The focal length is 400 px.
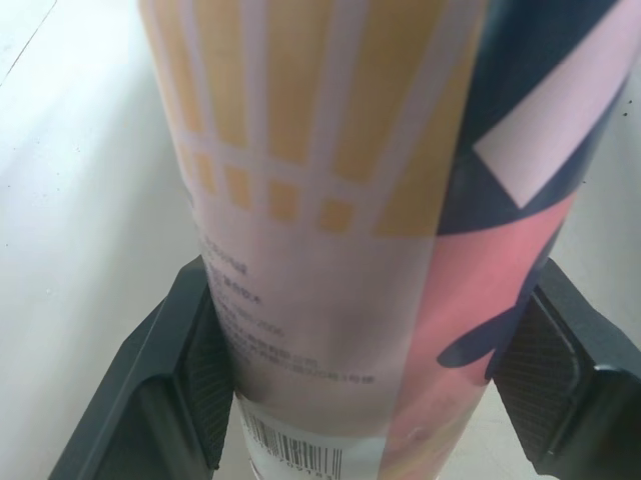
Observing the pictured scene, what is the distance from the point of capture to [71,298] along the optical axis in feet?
0.482

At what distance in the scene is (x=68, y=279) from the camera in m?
0.151

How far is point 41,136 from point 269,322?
200 millimetres

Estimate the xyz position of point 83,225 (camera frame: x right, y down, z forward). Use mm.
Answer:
(-100, -6, 163)

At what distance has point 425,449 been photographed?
0.068 m

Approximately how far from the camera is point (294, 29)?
1.58 inches

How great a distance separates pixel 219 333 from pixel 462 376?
0.040 metres

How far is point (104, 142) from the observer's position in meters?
0.187

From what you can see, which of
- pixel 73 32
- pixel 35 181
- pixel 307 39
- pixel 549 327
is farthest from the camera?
pixel 73 32

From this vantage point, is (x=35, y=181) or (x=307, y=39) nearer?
(x=307, y=39)

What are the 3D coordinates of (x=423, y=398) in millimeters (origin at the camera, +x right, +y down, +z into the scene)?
(15, 24, 59)

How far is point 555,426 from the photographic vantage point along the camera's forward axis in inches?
2.41

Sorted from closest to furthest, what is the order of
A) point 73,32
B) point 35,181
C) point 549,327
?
point 549,327 → point 35,181 → point 73,32

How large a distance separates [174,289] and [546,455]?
68 millimetres

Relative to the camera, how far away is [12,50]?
0.746 ft

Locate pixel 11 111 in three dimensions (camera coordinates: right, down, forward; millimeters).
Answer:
(-162, -67, 203)

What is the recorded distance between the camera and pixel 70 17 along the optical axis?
0.786ft

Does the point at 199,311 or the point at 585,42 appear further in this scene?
the point at 199,311

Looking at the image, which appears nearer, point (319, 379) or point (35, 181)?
point (319, 379)

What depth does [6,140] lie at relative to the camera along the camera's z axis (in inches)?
7.57

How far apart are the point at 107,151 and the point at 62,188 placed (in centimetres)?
2.6

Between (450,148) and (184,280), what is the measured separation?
4.9 cm

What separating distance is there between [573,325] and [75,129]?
0.719ft
